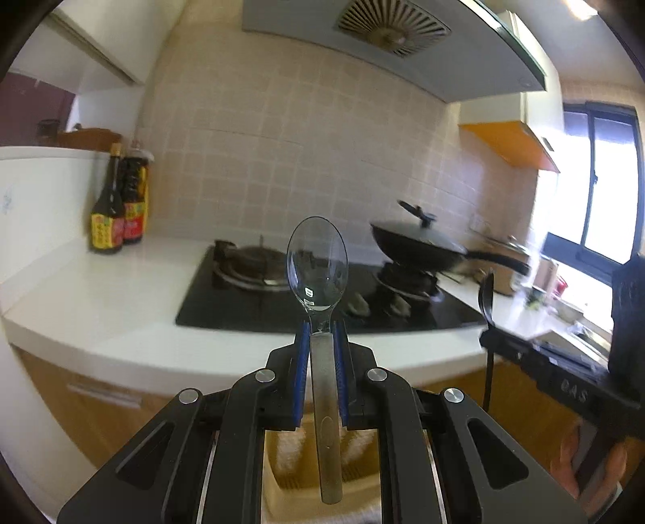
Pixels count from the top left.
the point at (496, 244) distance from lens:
90.1 centimetres
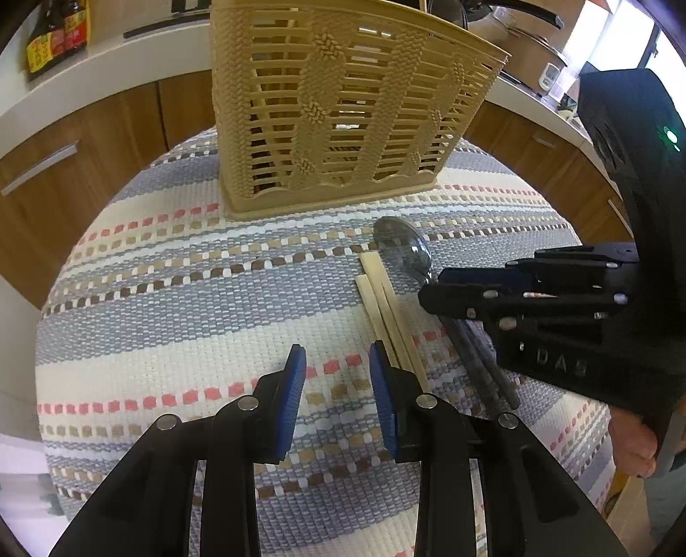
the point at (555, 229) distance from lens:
26.6 centimetres
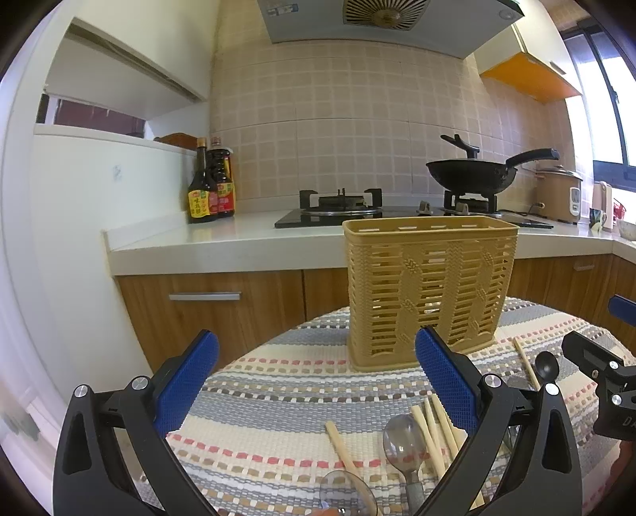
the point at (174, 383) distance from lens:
6.5 centimetres
